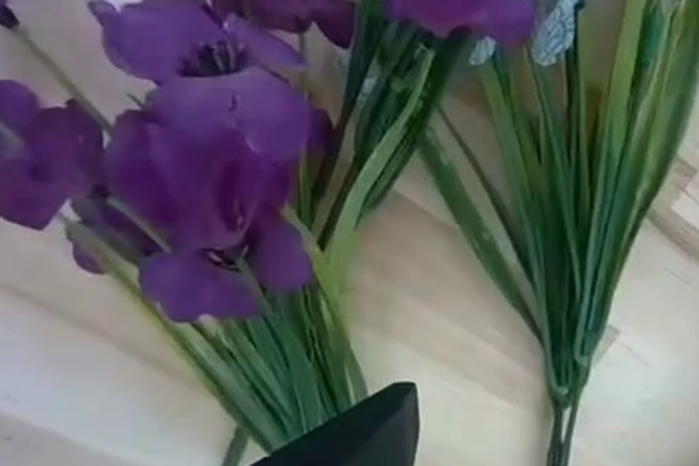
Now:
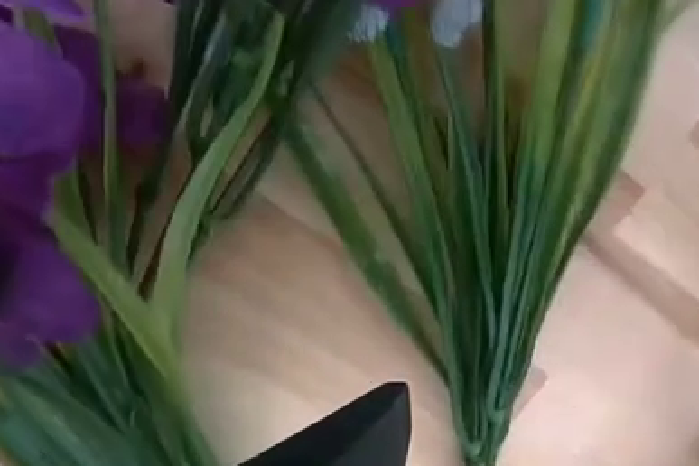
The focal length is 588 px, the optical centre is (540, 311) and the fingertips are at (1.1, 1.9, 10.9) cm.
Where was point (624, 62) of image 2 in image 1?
[679, 68]
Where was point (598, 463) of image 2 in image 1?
[663, 412]
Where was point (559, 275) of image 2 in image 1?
[630, 243]
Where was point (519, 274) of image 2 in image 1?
[599, 242]
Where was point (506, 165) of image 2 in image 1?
[588, 155]
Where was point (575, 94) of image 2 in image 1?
[641, 97]
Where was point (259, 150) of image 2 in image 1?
[400, 154]
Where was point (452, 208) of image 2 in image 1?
[544, 191]
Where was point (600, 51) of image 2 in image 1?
[660, 62]
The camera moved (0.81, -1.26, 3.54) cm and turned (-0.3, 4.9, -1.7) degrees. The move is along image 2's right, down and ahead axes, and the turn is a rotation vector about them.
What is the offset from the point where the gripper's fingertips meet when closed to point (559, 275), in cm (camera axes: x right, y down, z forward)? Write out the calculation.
Match in image 1: (630, 243)
Lens distortion: small
Without the rotation = (630, 243) rotated by (0.3, -4.9, 1.7) degrees = (581, 242)
Shift in y = 242 − 275 = -33 px
Pixels from centre = 242 − 311 = -69 px
Depth = (focal length × move down − pixels from centre × move ahead) / shift = (588 × (-1.26) − (-69) × 3.54) / (-33) = (-740.88 − (-244.26)) / (-33) = -496.62 / (-33) = 15.0 cm
Right of the camera = (x − centre x) × depth / focal length = (559 − 540) × 15.0 / 588 = 0.5 cm
Down from the camera = (y − centre y) × depth / focal length = (275 − 311) × 15.0 / 588 = -0.9 cm
From the fingertips = (right, down, depth) − fingertips = (0.5, -0.9, 15.0) − (1.1, 1.9, 10.9) = (-0.6, -2.8, 4.1) cm
Is that point where the fingertips would close? no
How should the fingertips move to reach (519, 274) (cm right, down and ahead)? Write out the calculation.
Match in image 1: (599, 242)
Lens distortion: small
Without the rotation = (599, 242) rotated by (0.3, -4.9, 1.7) degrees = (551, 240)
Shift in y = 240 − 274 = -34 px
Pixels from centre = 240 − 311 = -71 px
Depth = (focal length × move down − pixels from centre × move ahead) / shift = (588 × (-1.26) − (-71) × 3.54) / (-34) = (-740.88 − (-251.34)) / (-34) = -489.54 / (-34) = 14.4 cm
Right of the camera = (x − centre x) × depth / focal length = (519 − 540) × 14.4 / 588 = -0.5 cm
Down from the camera = (y − centre y) × depth / focal length = (274 − 311) × 14.4 / 588 = -0.9 cm
From the fingertips = (right, down, depth) − fingertips = (-0.5, -0.9, 14.4) − (1.1, 1.9, 10.9) = (-1.6, -2.8, 3.5) cm
Is that point where the fingertips would close? no
